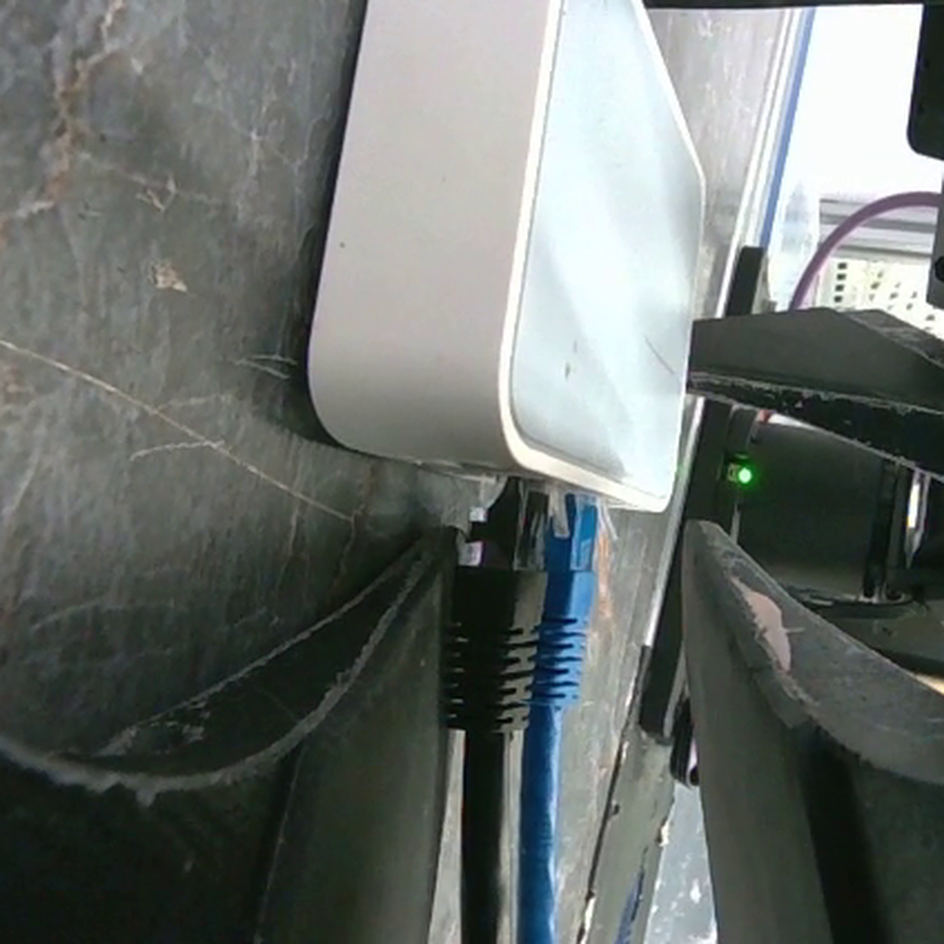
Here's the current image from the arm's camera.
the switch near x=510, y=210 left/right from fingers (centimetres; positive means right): -0.5
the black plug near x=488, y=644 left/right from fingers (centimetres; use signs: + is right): -1.1
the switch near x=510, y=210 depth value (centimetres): 10.2
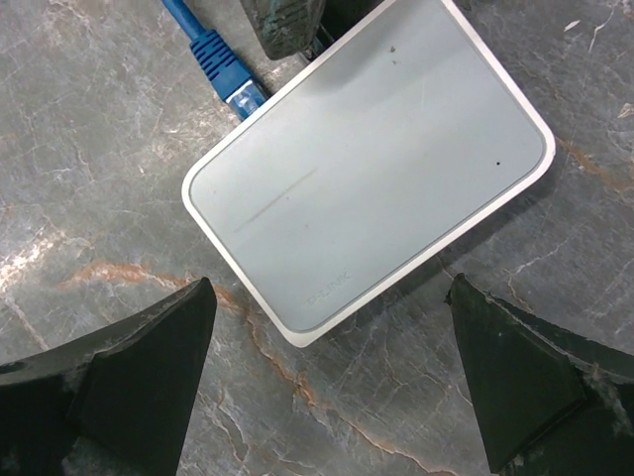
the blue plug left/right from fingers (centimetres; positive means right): -3.6
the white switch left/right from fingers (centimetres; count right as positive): +1.2
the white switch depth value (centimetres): 13.2
